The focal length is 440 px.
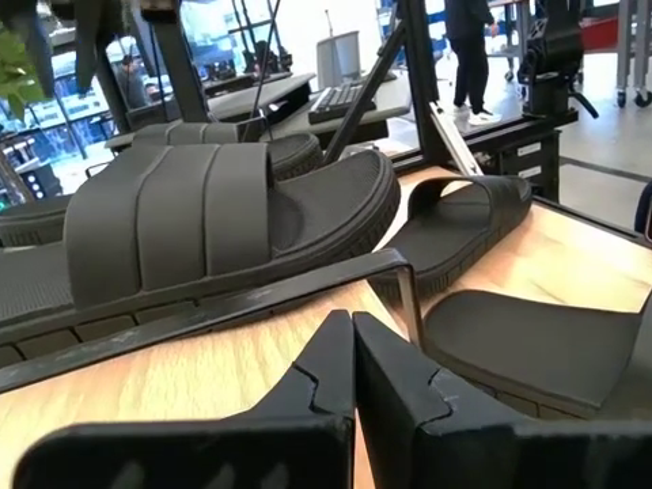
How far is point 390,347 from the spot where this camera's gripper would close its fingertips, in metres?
0.027

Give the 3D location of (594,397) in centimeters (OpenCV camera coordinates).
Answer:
(15.3, 8.7, 25.4)

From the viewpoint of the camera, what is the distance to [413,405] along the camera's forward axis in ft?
0.207

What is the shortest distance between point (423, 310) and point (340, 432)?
1.218ft

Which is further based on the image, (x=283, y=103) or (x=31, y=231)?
(x=283, y=103)

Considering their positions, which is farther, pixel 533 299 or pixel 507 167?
pixel 507 167

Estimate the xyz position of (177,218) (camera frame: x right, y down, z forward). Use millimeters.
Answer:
(-47, -8, 139)

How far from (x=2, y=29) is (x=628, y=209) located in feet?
7.617

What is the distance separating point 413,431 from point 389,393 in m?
0.011

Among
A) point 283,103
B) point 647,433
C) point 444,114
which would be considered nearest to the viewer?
point 647,433

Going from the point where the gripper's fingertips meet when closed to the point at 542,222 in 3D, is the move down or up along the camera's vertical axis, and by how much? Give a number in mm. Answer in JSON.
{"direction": "up", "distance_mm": 45}

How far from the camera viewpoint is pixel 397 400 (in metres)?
0.068

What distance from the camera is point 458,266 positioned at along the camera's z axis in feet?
1.378

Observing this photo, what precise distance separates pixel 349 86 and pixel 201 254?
1.173 m

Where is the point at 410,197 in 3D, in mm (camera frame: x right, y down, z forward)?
(97, -53, 509)

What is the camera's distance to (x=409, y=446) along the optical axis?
64mm

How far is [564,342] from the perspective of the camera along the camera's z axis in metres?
0.298

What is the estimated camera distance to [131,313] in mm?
138

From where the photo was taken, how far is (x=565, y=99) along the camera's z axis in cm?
75.7

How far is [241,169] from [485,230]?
0.353m

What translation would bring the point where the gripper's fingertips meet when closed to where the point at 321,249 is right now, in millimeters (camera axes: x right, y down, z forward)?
(-8, -19, 42)

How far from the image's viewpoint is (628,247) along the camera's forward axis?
0.407 meters

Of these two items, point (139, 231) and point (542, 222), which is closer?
point (139, 231)

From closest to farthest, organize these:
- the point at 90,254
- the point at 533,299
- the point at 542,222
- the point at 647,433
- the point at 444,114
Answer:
the point at 647,433 < the point at 90,254 < the point at 533,299 < the point at 542,222 < the point at 444,114

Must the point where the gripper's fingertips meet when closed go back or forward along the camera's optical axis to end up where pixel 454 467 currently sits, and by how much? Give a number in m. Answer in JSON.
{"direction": "back", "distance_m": 0.060}

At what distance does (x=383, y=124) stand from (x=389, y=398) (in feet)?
3.003

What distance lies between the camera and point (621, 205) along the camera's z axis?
205.9 cm
